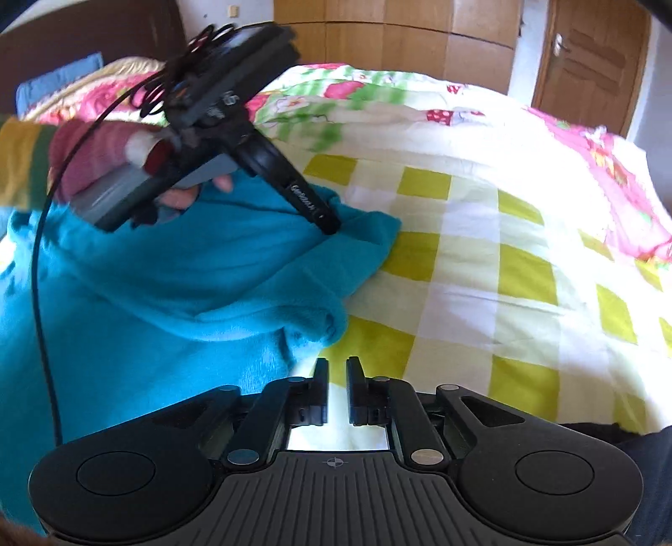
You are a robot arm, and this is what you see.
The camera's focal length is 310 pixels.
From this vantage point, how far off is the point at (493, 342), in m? 0.201 m or so.
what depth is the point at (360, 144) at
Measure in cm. Roughly 39.4 cm from the viewpoint.
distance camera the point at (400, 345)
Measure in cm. The camera is 20.8 cm from the point at (400, 345).
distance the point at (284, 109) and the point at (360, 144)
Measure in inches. Just about 6.9 in.
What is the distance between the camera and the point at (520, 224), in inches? Somewhere near 10.9 in.
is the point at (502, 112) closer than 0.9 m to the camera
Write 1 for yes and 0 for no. 1
